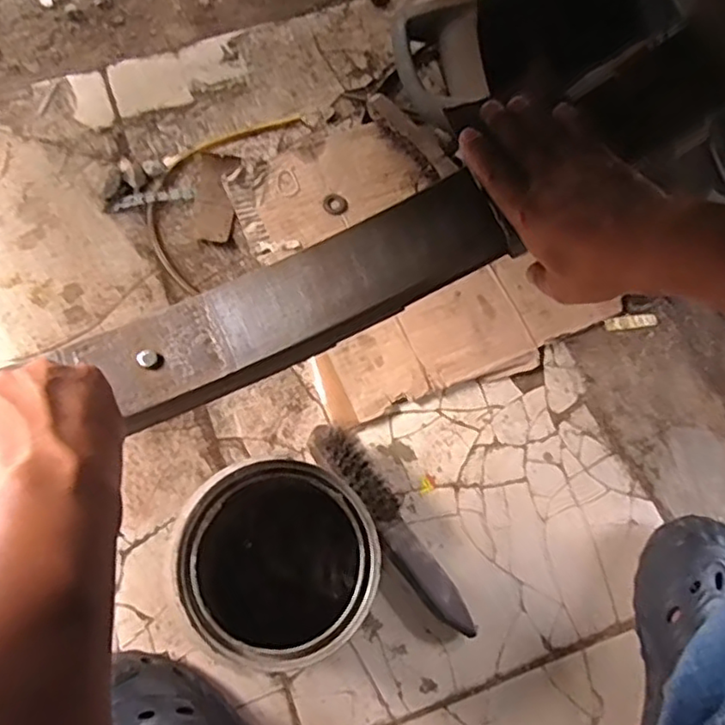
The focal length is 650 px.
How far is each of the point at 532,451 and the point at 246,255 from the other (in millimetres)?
379

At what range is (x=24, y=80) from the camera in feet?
2.604

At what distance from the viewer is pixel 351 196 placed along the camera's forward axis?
75.8 centimetres

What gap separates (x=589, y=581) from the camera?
635 millimetres

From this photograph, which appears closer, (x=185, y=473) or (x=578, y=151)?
(x=578, y=151)

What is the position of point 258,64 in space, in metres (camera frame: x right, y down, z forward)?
(-0.130, -0.373, 0.810)

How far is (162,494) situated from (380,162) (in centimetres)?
44.9

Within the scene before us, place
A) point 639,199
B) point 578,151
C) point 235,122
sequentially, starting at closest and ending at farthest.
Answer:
1. point 639,199
2. point 578,151
3. point 235,122

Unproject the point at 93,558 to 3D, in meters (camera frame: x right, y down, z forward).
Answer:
(-0.106, 0.078, 0.255)

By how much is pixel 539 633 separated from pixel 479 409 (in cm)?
22.4

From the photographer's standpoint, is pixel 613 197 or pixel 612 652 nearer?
pixel 613 197

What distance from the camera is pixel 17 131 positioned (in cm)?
76.6

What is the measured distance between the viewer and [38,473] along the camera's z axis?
10.54 inches

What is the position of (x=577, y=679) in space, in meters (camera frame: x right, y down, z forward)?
(0.196, 0.289, 0.601)

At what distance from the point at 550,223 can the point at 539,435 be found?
34.7 centimetres

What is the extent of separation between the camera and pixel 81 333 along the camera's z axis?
2.283ft

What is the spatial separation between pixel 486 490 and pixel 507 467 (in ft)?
0.112

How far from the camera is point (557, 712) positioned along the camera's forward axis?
0.591 meters

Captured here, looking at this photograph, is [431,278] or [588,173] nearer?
[588,173]

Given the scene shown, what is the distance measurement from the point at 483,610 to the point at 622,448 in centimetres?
22.8

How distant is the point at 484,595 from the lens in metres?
0.626

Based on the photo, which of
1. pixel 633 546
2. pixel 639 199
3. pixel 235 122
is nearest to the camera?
pixel 639 199

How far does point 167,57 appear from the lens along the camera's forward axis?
0.809 meters
